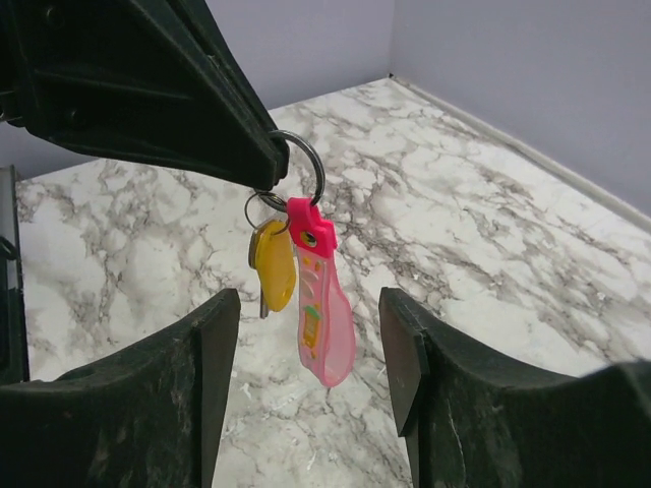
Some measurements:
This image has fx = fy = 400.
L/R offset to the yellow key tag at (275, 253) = Left: 0.5 inches.
